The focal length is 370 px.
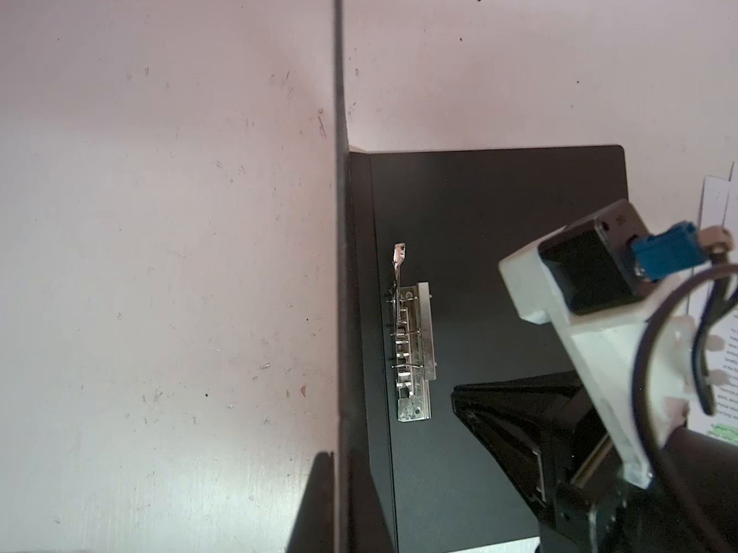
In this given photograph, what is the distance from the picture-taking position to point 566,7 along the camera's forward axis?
0.349 meters

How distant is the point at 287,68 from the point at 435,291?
20.7cm

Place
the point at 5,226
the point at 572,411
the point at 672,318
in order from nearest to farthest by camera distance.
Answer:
the point at 672,318 → the point at 572,411 → the point at 5,226

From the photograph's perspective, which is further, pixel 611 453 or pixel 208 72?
pixel 208 72

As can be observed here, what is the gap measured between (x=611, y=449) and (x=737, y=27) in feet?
1.475

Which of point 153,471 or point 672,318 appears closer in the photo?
point 672,318

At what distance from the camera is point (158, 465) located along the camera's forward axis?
263 mm

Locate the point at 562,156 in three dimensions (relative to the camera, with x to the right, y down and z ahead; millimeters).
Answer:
(166, -99, 344)

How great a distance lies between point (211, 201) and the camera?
0.897ft

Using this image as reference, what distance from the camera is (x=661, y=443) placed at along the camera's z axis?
15.6 centimetres

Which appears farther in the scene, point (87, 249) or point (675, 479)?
point (87, 249)

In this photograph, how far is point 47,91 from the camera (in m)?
0.247

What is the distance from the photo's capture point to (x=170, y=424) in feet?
0.869

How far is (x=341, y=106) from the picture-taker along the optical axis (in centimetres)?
29.9

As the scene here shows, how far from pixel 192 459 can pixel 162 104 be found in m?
0.253

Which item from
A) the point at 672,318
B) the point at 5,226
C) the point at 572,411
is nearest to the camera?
the point at 672,318

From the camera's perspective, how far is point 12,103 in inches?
9.50

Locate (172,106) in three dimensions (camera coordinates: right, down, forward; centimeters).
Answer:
(-15.2, -12.2, 26.7)

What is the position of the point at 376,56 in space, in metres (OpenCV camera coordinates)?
(0.005, -0.171, 0.307)

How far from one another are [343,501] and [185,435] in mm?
238

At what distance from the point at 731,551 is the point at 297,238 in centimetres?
25.6

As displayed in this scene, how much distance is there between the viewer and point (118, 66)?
0.849ft

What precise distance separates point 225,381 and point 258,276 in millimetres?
79
